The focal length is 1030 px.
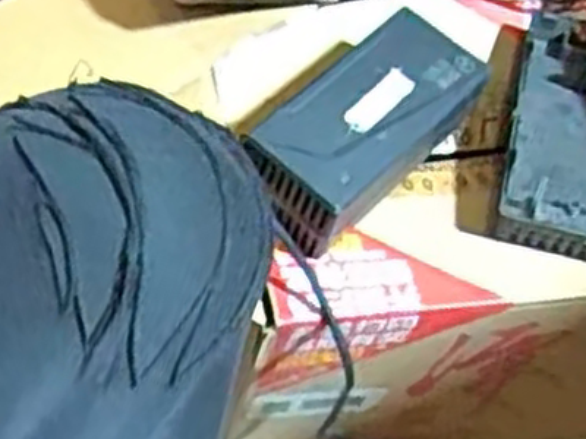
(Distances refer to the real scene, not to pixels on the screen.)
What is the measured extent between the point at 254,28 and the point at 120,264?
378mm

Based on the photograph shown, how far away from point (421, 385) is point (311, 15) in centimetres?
25.6

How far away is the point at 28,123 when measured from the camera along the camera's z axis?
342 mm

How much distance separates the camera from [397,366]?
66.2 cm

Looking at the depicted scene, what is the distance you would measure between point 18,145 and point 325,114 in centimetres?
28.8

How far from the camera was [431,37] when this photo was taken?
2.070 feet

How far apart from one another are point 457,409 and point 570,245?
17.7cm

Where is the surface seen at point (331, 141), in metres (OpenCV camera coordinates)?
(0.022, -0.045, 0.590)

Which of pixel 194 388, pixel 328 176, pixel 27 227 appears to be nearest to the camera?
pixel 27 227

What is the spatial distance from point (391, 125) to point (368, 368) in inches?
6.12

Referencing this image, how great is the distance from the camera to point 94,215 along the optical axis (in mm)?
322

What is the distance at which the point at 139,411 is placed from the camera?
0.34 meters

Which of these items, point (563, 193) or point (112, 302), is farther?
point (563, 193)

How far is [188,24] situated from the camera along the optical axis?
0.67 metres

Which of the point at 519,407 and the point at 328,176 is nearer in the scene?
the point at 328,176

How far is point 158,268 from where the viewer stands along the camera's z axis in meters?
0.33

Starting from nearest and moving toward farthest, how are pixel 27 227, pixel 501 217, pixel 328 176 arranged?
pixel 27 227 < pixel 328 176 < pixel 501 217

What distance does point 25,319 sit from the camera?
31.4 centimetres

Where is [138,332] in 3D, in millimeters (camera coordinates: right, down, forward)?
(-49, 36, 326)

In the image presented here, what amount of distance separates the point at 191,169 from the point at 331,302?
0.26 metres

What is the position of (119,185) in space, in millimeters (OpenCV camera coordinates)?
(-55, -11, 327)

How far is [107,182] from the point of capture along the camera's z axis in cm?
32.8

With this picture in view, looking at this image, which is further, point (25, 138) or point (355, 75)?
point (355, 75)
